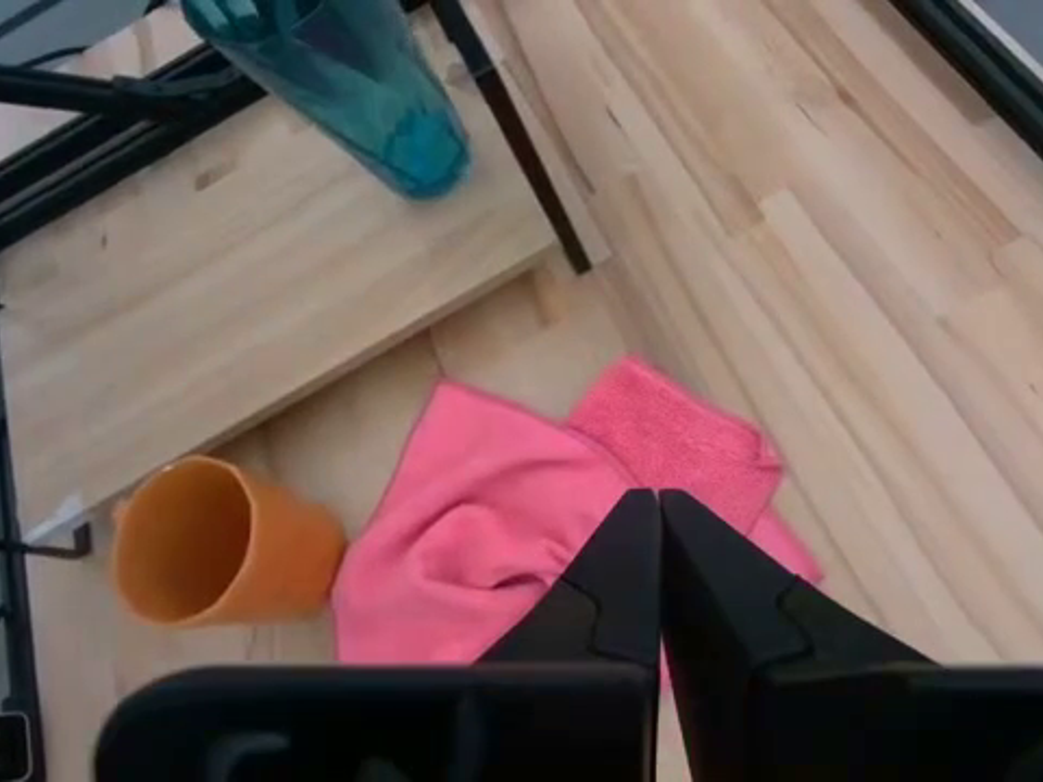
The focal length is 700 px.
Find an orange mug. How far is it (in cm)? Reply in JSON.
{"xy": [196, 555], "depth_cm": 40.6}
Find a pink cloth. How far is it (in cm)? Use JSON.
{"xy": [509, 481], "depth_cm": 41.3}
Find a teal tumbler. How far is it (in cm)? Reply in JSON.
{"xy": [331, 55], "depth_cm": 32.8}
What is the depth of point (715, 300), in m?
0.441
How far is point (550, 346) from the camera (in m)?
0.456
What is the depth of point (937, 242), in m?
0.420
